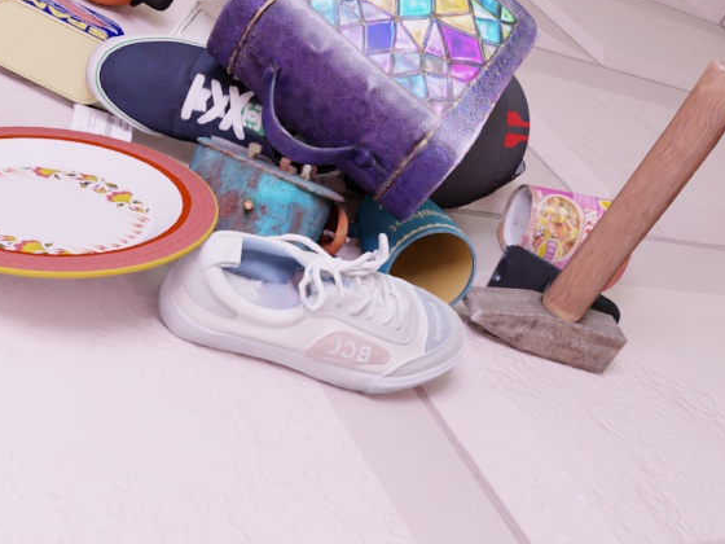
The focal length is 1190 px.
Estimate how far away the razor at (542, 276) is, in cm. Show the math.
Edge pixels: (490, 277), (620, 313)
Physical size across the view ≈ 12.7 cm
Size in the image = √((620 − 490)² + (313 − 277)²) = 135 px
Distance from the camera = focal length × physical size / size in the image = 1190 × 12.7 / 135 = 111.9 cm
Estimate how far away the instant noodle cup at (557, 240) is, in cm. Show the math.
Edge pixels: (504, 208), (629, 260)
Physical size across the view ≈ 13.6 cm
Size in the image = √((629 − 504)² + (260 − 208)²) = 135 px
Distance from the camera = focal length × physical size / size in the image = 1190 × 13.6 / 135 = 119.9 cm
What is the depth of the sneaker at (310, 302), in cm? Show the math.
Edge pixels: (173, 263), (461, 351)
Physical size across the view ≈ 21.0 cm
Size in the image = √((461 − 173)² + (351 − 263)²) = 301 px
Distance from the camera = focal length × physical size / size in the image = 1190 × 21.0 / 301 = 83.0 cm
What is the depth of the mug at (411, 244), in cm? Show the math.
Edge pixels: (355, 213), (475, 274)
Physical size across the view ≈ 11.3 cm
Size in the image = √((475 − 355)² + (274 − 213)²) = 135 px
Distance from the camera = focal length × physical size / size in the image = 1190 × 11.3 / 135 = 99.6 cm
